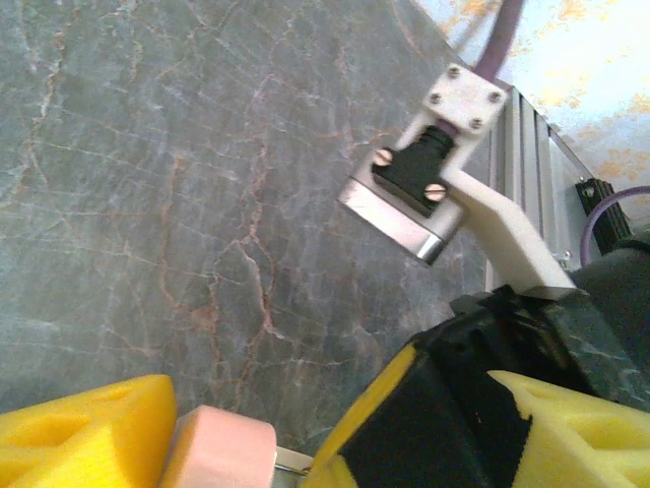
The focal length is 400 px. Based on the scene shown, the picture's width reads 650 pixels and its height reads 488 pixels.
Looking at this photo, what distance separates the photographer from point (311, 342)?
177mm

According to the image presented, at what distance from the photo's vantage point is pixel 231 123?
0.624 feet

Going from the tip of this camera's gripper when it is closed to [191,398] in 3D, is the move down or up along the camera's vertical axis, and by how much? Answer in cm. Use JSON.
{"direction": "down", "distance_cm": 1.9}

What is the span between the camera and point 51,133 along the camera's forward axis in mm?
140

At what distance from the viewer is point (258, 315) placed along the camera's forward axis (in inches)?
6.53

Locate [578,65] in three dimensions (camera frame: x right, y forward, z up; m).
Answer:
(0.271, 0.415, 0.188)

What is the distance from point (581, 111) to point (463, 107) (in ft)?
1.442

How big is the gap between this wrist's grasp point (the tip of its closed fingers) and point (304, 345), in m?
0.082

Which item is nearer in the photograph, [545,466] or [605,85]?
[545,466]

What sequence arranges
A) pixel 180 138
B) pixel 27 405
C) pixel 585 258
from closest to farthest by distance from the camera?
pixel 27 405
pixel 180 138
pixel 585 258

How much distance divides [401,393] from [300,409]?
71 millimetres

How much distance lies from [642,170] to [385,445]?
0.561 m

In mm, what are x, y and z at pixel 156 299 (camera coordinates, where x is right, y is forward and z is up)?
(-59, 144, -20)

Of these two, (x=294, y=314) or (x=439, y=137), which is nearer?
(x=439, y=137)

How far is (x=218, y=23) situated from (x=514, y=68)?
0.361 m

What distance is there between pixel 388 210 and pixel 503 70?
416 mm

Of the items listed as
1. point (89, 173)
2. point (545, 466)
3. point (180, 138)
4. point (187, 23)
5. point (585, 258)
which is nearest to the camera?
point (545, 466)

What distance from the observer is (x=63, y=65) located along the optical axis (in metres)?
0.150

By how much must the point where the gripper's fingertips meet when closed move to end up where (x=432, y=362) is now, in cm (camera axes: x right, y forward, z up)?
(2.8, 1.2, 0.4)

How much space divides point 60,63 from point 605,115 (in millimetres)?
525

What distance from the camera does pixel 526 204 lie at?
14.45 inches

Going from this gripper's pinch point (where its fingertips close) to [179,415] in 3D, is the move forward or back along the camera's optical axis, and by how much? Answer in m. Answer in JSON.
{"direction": "forward", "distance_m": 0.042}

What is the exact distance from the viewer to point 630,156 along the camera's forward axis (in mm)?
479

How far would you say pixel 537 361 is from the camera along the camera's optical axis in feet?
0.314

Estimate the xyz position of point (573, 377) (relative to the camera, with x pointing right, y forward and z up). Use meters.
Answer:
(0.055, 0.085, -0.029)

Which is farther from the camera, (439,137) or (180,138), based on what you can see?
(180,138)

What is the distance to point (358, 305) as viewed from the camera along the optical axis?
20.1 centimetres
